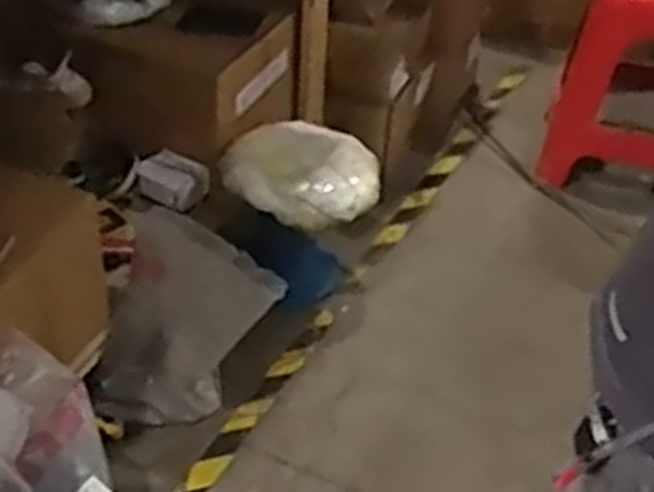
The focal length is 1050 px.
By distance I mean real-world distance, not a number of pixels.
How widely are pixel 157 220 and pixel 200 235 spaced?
0.083 meters

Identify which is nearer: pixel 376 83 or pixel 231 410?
pixel 231 410

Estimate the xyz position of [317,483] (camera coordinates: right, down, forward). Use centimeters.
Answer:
(-1.5, 39.6, 174.7)

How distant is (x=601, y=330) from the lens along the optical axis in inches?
36.19

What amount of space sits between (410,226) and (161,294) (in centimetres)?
85.3

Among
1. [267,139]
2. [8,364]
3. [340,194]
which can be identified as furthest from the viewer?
[267,139]

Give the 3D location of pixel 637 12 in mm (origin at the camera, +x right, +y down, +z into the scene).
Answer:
(710, -533, 2528)

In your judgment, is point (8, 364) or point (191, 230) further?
point (191, 230)

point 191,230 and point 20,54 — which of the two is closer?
point 191,230

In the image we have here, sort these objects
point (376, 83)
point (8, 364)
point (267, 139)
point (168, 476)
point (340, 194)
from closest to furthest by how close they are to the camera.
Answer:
point (8, 364) < point (168, 476) < point (340, 194) < point (267, 139) < point (376, 83)

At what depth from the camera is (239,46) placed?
87.98 inches

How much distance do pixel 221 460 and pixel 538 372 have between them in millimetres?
648

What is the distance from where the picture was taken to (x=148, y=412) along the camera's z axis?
6.322 feet

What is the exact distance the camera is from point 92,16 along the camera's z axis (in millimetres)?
2333

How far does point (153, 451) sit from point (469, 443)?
1.948 ft

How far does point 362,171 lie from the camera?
212.1 cm

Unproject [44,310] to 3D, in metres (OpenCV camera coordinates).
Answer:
(-0.461, 0.104, 1.692)

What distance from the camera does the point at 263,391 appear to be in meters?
2.017

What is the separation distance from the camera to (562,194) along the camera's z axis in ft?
8.848

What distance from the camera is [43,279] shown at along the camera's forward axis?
162.2 centimetres

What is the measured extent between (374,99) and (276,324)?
0.624 m

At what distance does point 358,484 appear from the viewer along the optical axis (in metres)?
1.866

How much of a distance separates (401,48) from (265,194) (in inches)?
30.36
